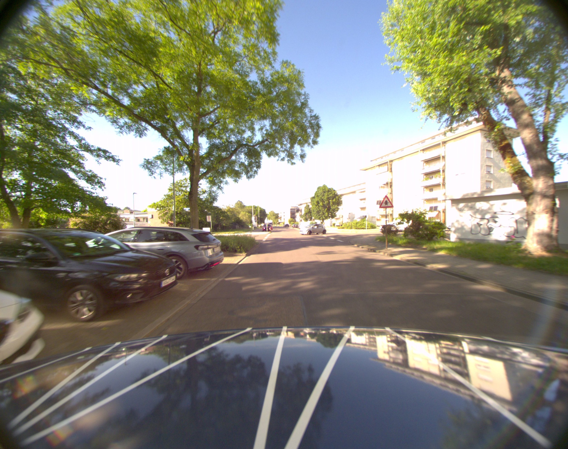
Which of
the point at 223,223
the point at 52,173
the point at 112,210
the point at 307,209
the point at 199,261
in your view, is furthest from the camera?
the point at 307,209

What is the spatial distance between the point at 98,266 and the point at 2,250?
151cm

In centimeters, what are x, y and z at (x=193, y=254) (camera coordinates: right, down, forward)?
(-266, 82, 581)

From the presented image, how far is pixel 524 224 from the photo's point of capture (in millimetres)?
8750

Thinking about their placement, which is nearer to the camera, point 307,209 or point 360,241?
point 360,241

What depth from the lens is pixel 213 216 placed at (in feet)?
119

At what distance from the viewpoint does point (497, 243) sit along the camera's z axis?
966 cm

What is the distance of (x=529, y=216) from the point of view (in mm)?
7151

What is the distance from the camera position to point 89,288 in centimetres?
321

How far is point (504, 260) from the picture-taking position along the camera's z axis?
663 cm

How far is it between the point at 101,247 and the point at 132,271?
1.35 metres

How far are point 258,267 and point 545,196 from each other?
10.3 m

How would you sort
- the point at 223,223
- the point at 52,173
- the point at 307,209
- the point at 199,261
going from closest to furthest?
the point at 199,261, the point at 52,173, the point at 223,223, the point at 307,209

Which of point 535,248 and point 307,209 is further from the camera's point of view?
point 307,209

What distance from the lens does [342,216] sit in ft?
242

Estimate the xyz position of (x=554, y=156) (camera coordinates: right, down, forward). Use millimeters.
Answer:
(9207, -2399, 6820)

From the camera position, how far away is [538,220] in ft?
22.7

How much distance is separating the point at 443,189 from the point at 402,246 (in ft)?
129

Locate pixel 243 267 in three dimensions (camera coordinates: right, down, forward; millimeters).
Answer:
(-1695, 1673, 8169)

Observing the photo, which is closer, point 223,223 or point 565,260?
point 565,260

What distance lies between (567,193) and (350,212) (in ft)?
213

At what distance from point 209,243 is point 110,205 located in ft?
44.1

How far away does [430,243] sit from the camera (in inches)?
468
